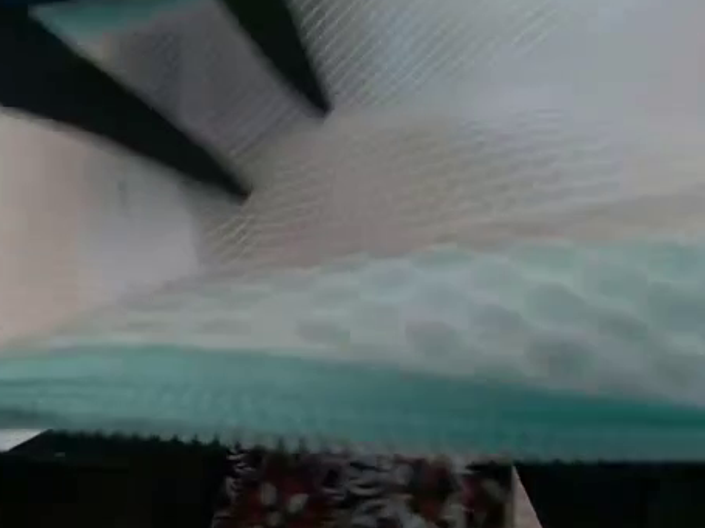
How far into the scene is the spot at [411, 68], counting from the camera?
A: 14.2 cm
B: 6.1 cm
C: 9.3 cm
A
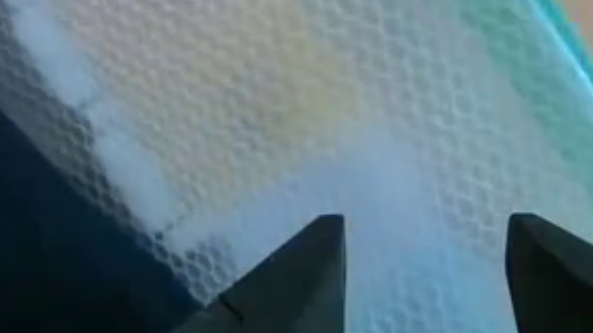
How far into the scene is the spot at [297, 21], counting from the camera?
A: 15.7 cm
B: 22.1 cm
A
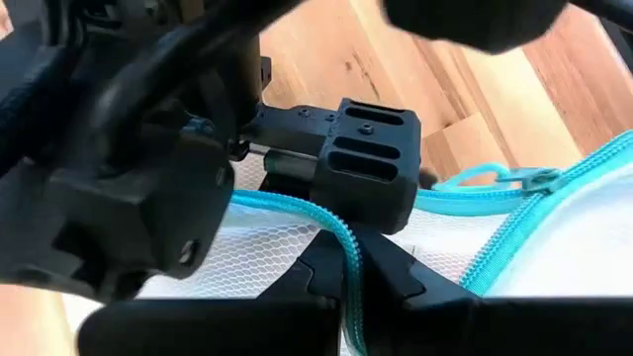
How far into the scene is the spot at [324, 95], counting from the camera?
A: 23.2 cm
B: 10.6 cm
A
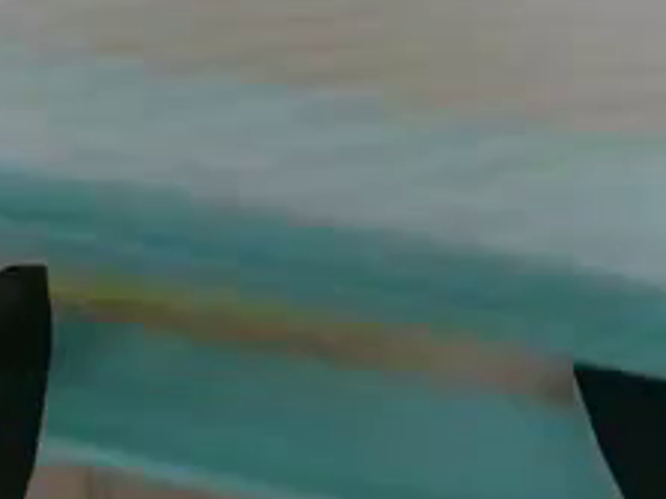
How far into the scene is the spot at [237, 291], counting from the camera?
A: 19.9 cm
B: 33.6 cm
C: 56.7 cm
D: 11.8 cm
D
